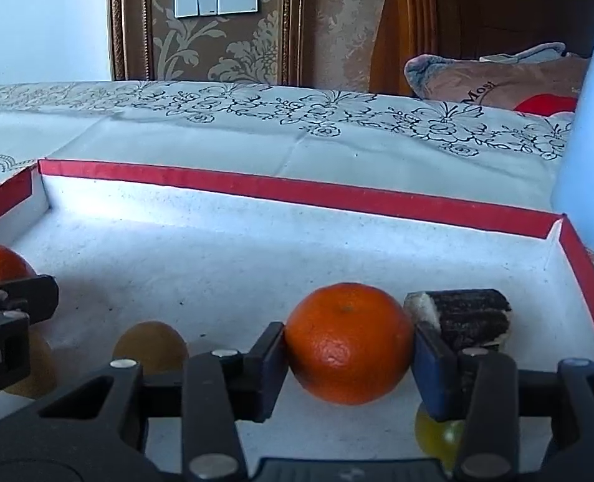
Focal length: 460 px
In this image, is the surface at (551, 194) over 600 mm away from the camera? Nope.
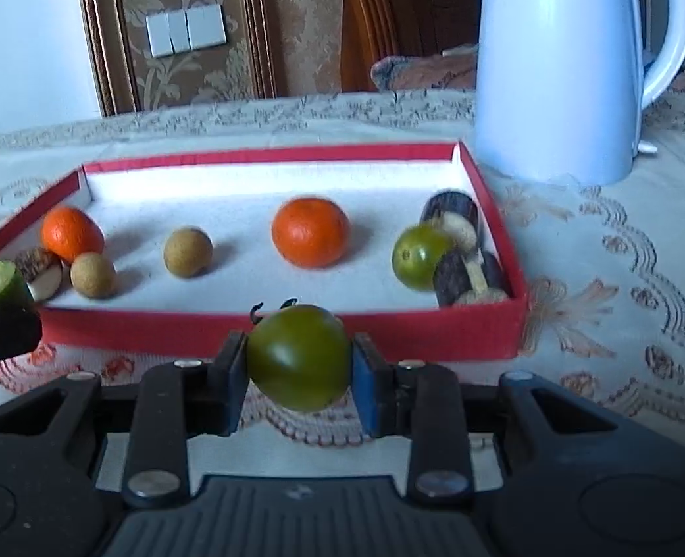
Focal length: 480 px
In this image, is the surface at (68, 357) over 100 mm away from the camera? Yep.
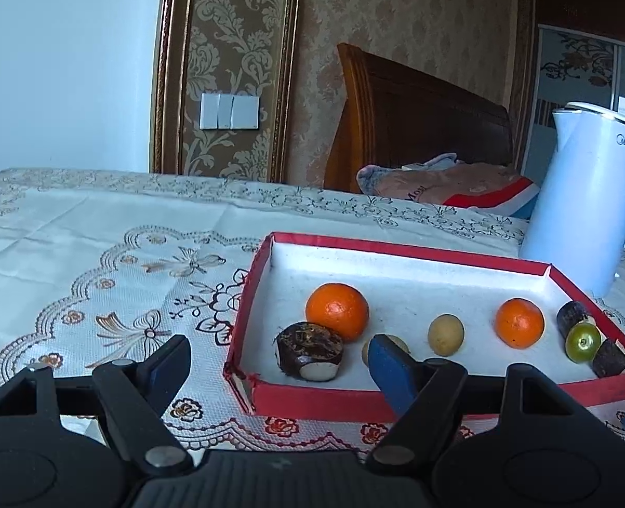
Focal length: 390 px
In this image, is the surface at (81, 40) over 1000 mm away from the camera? Nope.
